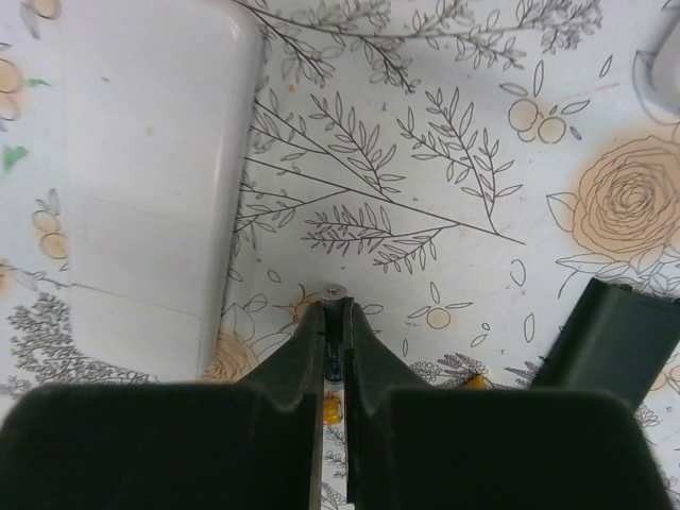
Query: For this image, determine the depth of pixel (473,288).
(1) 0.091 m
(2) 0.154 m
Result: 2
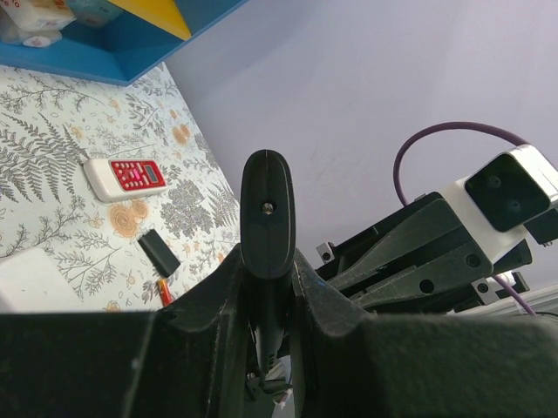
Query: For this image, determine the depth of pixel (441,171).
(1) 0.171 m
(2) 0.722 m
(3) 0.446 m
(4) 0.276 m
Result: 2
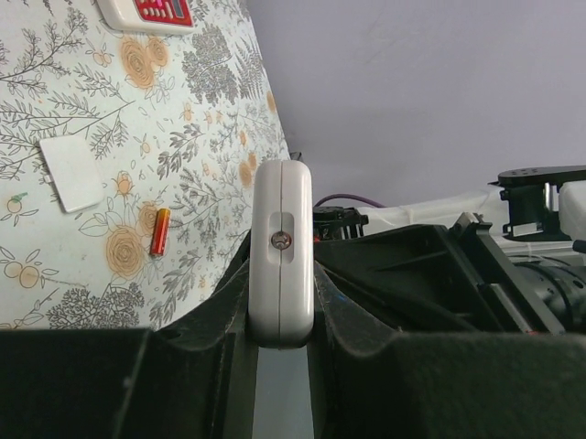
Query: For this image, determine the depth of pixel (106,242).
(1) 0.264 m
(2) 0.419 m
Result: 1
